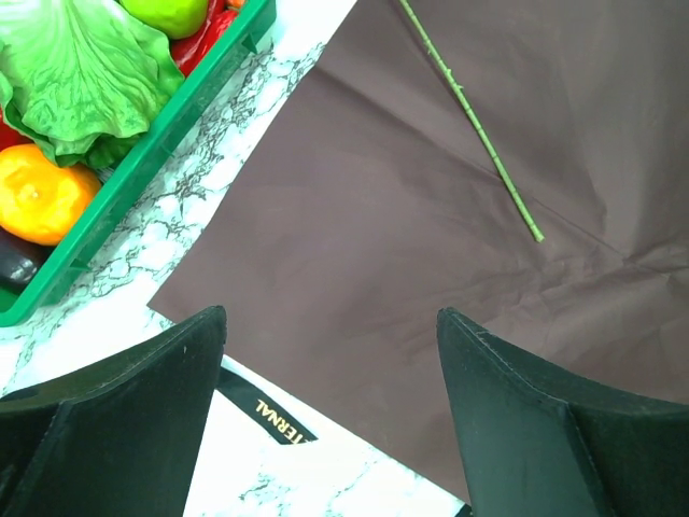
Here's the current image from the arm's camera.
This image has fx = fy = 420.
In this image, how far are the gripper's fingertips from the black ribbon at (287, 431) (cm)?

26.8 cm

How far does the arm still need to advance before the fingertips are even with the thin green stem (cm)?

33.5 cm

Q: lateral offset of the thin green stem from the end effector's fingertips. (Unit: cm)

right 8.8 cm

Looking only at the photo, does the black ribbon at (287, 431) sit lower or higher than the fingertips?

lower

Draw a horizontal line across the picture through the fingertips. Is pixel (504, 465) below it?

yes

